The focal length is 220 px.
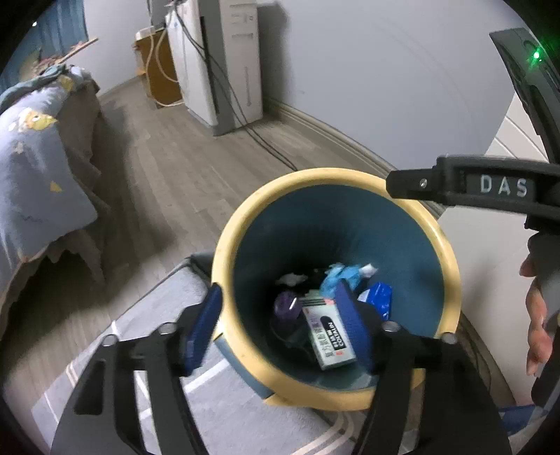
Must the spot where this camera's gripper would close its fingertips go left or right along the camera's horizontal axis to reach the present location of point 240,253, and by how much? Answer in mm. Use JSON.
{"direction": "left", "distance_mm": 40}

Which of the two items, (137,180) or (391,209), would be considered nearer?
(391,209)

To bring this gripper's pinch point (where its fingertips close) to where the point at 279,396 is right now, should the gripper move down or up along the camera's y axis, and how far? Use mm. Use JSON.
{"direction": "down", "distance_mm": 91}

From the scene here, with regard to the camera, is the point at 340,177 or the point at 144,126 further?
the point at 144,126

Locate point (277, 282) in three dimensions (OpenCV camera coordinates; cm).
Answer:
(-0.5, 9.0, 37.0)

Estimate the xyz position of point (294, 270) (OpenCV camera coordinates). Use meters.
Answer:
(0.026, 0.071, 0.383)

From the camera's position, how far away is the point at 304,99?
66.7 cm

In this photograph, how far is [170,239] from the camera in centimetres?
51.4

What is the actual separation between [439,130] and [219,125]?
2.405 feet

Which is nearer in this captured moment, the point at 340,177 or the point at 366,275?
the point at 340,177

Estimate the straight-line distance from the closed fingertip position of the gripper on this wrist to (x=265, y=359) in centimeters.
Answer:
6.7

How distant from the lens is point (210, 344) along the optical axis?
176 mm

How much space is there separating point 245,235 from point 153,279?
0.378 meters

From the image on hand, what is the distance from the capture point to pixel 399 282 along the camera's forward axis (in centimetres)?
28.1

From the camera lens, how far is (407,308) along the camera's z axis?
0.803ft

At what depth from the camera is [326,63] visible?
49.4cm

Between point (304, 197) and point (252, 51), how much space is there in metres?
0.688

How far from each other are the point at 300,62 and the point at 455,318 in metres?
0.784

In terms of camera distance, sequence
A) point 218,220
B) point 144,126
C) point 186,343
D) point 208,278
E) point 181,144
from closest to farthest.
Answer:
point 186,343 → point 208,278 → point 218,220 → point 181,144 → point 144,126

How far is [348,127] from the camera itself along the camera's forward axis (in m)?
0.599

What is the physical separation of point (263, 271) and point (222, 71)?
2.250ft

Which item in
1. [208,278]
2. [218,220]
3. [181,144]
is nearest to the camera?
[208,278]

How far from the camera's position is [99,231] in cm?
47.7

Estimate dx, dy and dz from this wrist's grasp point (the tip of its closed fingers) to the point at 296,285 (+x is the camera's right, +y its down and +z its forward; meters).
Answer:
(0.029, 0.061, 0.240)

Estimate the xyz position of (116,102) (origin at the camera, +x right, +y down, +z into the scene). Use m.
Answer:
(-1.572, -1.239, 1.330)

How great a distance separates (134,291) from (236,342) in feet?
1.427

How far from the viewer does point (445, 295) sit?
174 millimetres
